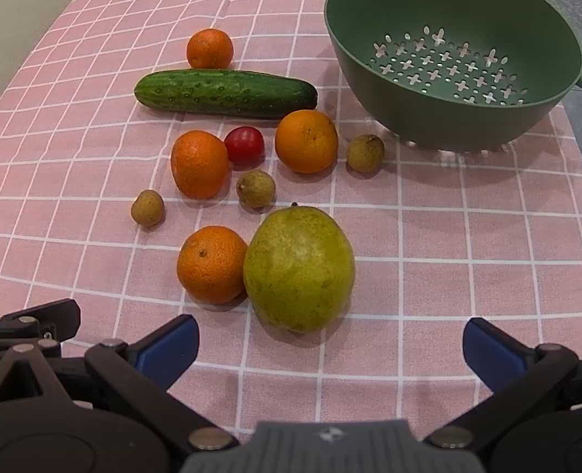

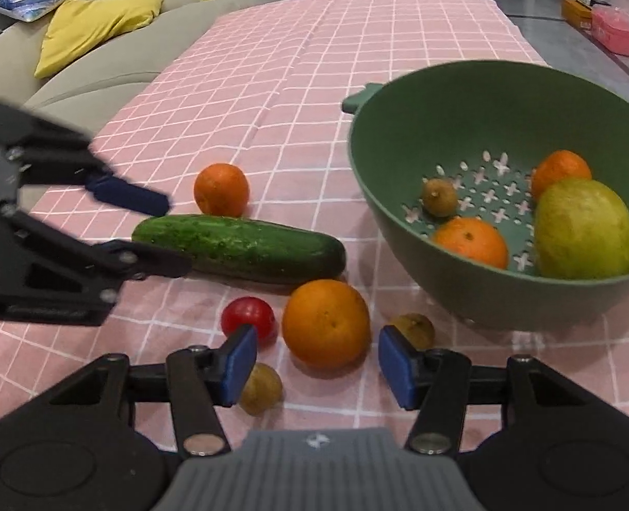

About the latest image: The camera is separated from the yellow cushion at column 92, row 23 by 940 millimetres.
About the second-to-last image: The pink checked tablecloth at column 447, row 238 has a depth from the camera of 258 millimetres.
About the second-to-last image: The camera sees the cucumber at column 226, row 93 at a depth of 296 millimetres.
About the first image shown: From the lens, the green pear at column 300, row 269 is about 198 millimetres away.
